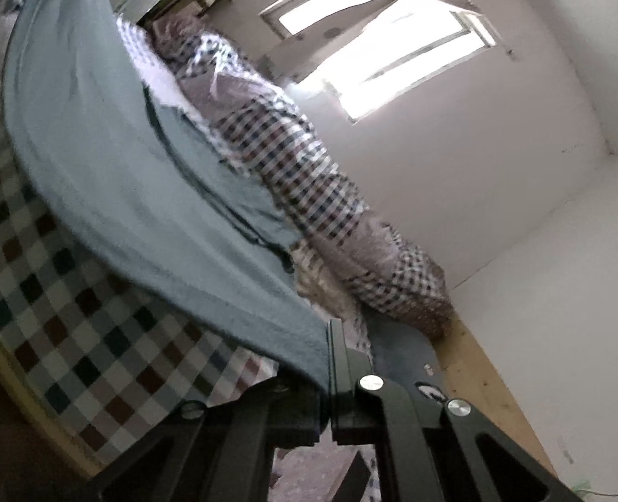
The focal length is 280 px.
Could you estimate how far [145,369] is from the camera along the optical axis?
0.23 meters

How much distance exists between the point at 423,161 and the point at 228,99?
1082mm

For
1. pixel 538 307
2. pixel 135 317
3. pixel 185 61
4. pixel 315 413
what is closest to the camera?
pixel 315 413

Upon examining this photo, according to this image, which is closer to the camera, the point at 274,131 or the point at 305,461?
the point at 305,461

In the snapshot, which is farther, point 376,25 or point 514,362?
point 376,25

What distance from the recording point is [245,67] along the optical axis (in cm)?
111.3

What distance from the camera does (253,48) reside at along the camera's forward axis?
1341 mm

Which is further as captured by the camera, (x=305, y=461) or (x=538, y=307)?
(x=538, y=307)

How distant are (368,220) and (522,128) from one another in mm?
1296

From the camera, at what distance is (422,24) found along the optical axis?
1.27m

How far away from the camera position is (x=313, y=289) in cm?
78.8

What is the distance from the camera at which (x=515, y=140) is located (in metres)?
1.33

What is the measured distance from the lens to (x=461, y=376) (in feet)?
3.18

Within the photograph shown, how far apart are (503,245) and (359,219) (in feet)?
3.69

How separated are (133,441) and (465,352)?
1.27m

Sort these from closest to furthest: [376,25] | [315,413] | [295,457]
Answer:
1. [315,413]
2. [295,457]
3. [376,25]

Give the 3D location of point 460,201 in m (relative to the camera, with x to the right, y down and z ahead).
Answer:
(0.889, -0.297, 1.478)

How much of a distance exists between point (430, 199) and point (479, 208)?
13.29 inches

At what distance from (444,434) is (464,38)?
7.010 feet

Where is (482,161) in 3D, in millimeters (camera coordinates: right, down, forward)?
(1022, -539, 1399)

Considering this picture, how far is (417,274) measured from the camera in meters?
1.16

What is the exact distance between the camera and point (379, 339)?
1.08 meters

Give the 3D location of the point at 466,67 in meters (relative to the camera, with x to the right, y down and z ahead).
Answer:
(0.933, -1.119, 1.250)
